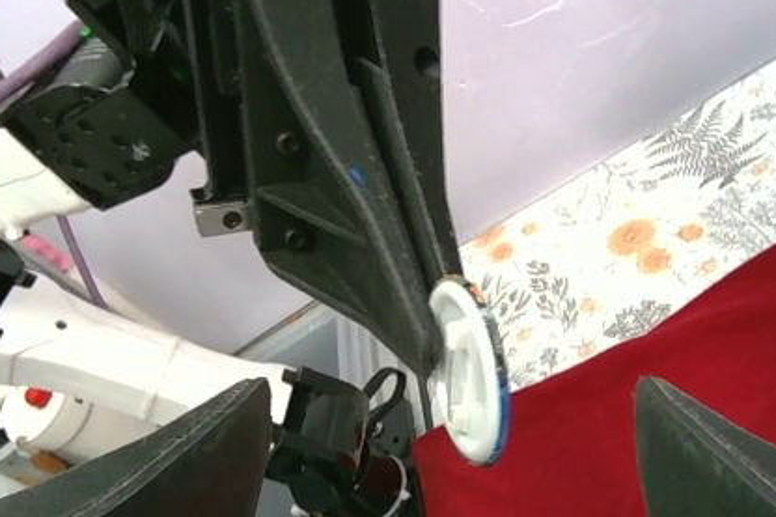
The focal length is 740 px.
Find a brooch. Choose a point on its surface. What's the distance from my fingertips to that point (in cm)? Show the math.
Where the fingertips would meet: at (450, 395), depth ≈ 14.9 cm
Brooch: at (465, 377), depth ≈ 16.3 cm
Ahead = object depth - fingertip depth = 16.3 - 14.9 = 1.4 cm
Right of the fingertips ≈ 0.3 cm
Down from the fingertips ≈ -0.2 cm
Straight-line distance = √(ahead² + right² + down²) = √(1.4² + 0.3² + (-0.2)²) = 1.4 cm
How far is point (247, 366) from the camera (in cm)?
52.1
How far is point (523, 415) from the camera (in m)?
0.591
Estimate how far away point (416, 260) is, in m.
0.180
